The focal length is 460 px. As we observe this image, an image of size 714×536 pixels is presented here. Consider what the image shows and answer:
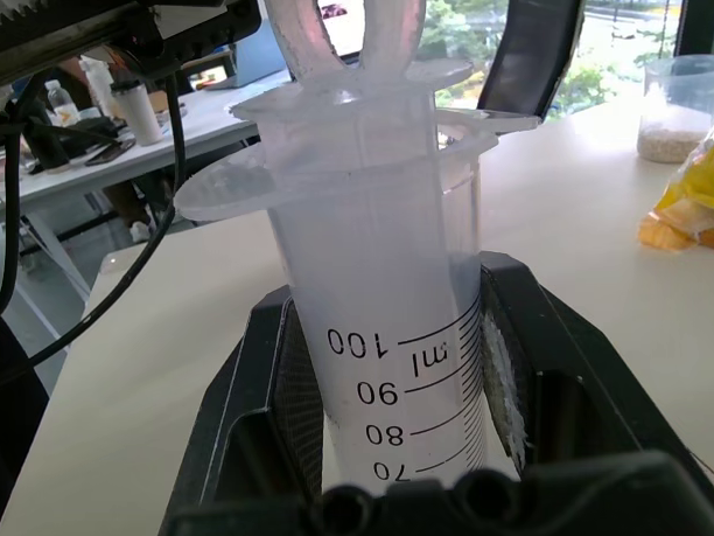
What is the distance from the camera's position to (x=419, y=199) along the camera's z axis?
65mm

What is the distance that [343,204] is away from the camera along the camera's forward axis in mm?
65

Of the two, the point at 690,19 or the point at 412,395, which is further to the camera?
the point at 690,19

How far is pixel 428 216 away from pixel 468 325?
0.021 m

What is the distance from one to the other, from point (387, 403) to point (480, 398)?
0.066 ft

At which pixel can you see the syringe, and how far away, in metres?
[380, 303], 0.069 metres

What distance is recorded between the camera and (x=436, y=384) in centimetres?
7.7

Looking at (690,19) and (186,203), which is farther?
(690,19)

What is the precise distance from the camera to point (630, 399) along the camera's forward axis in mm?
62

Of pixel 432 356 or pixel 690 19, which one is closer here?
pixel 432 356

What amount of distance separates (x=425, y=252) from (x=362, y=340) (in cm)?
1.7

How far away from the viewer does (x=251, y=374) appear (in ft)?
0.217

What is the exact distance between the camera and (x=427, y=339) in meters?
0.073

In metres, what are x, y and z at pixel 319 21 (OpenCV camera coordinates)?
(-0.006, -0.037, 0.069)

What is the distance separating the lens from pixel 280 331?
73 millimetres

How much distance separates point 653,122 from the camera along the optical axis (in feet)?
1.465

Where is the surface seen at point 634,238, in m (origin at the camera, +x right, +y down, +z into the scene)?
(0.204, -0.022, 0.343)
